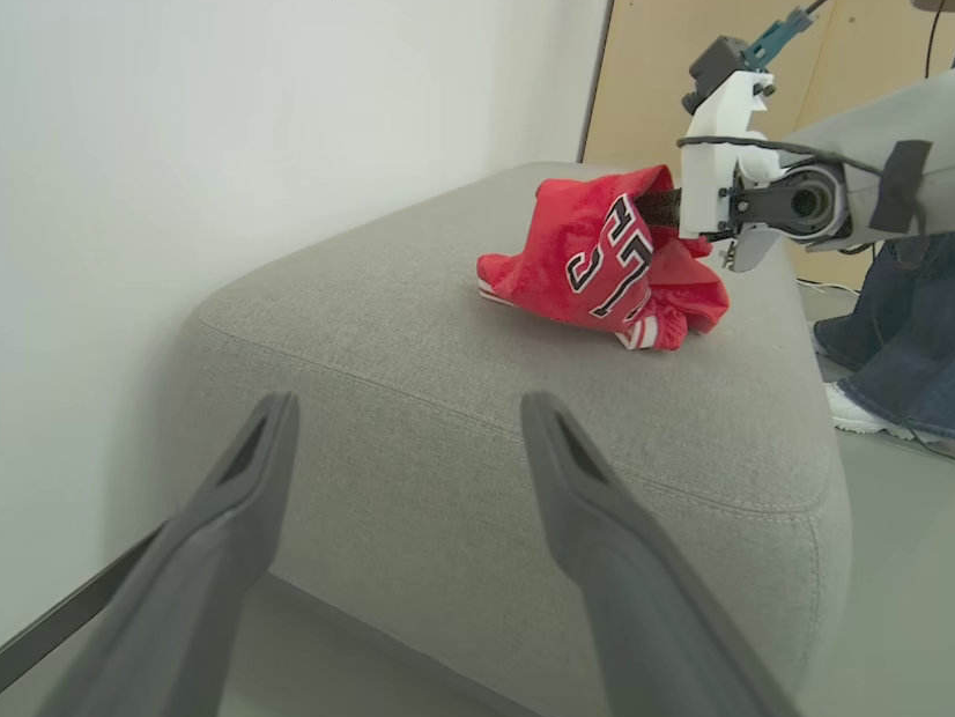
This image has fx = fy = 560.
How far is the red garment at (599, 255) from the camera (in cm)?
37.6
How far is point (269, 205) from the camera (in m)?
0.608
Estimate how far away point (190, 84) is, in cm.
48.0
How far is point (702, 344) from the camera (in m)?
0.421
